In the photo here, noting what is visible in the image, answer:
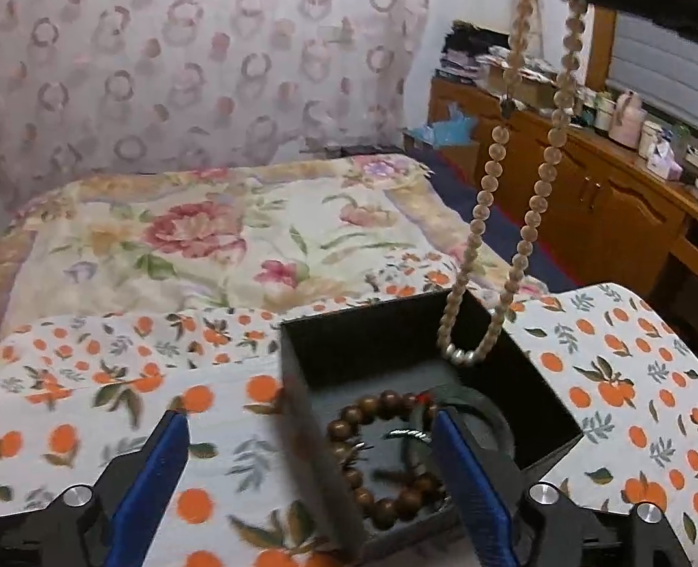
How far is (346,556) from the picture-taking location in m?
0.17

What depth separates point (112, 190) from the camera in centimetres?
103.1

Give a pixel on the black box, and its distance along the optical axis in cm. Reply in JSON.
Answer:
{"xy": [357, 342], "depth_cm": 24.4}

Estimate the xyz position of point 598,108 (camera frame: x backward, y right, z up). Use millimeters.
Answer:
(-1428, 1140, 801)

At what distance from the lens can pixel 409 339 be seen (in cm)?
26.2

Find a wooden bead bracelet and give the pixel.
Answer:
[365, 457]

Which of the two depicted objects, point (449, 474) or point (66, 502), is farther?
point (449, 474)

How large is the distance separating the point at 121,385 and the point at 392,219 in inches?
35.05

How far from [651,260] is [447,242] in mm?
810

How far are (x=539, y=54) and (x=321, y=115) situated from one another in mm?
1209

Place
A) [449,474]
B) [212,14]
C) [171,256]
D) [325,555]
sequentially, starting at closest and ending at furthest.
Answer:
[449,474]
[325,555]
[171,256]
[212,14]

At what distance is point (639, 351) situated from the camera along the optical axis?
0.31 meters

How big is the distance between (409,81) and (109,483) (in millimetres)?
2279

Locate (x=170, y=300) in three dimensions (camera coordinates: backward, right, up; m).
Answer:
(-0.706, -0.338, -0.029)

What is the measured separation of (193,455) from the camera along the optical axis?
0.20 m

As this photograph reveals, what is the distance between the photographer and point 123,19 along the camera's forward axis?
126.7cm

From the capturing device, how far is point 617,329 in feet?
1.10

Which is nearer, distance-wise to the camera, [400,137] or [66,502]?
[66,502]

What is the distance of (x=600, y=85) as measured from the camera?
148.0 cm
